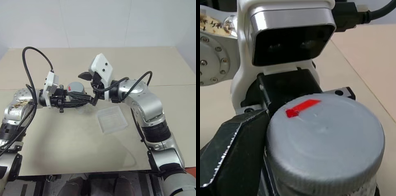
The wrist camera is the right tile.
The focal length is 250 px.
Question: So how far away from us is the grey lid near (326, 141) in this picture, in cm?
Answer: 9.1 cm

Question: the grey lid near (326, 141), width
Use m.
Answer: 0.043 m

